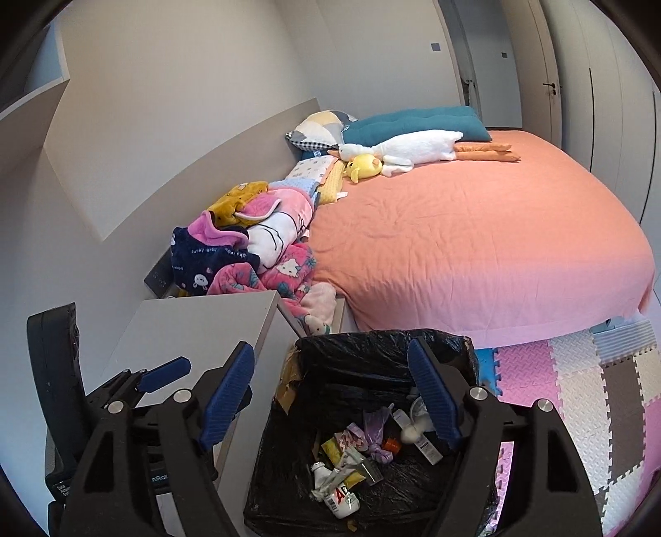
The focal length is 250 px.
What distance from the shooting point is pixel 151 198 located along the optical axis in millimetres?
635

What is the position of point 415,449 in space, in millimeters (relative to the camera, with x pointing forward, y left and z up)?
(400, -166, -342)

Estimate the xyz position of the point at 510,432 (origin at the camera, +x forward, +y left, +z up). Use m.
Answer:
(0.062, -0.066, -0.057)

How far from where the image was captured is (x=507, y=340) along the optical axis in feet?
2.57

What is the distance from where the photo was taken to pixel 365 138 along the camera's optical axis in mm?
1532

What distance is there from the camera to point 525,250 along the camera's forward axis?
0.65m

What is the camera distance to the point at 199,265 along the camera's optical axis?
0.63m

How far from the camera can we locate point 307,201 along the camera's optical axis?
104.1 centimetres

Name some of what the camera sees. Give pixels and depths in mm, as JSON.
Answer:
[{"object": "small white bottle", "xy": [337, 494], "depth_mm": 362}, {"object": "black bag", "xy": [372, 343], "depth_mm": 423}, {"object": "grey bedside cabinet", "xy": [198, 326], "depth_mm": 432}, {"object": "purple wad", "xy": [378, 434], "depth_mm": 435}, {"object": "orange sheet", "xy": [475, 236], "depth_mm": 776}]

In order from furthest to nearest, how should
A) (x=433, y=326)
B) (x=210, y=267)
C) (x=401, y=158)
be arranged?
(x=401, y=158)
(x=433, y=326)
(x=210, y=267)

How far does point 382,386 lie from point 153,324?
55.3 cm

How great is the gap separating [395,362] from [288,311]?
0.22 meters

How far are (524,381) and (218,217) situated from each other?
1314mm

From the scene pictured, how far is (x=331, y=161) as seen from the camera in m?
1.47

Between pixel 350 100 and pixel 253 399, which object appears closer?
pixel 253 399

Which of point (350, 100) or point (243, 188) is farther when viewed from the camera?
point (350, 100)

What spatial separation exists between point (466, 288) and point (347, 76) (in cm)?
249.4

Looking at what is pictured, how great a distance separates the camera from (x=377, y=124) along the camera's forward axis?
1.54m
